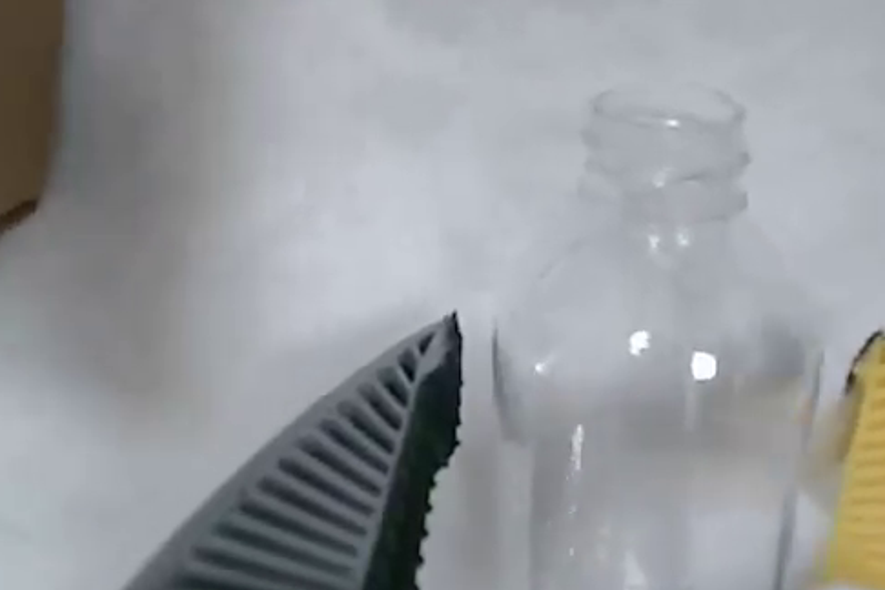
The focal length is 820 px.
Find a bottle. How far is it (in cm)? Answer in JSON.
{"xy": [656, 352], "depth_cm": 12.5}
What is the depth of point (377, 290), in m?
0.128
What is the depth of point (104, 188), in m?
0.122
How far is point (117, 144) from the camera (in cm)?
11.9
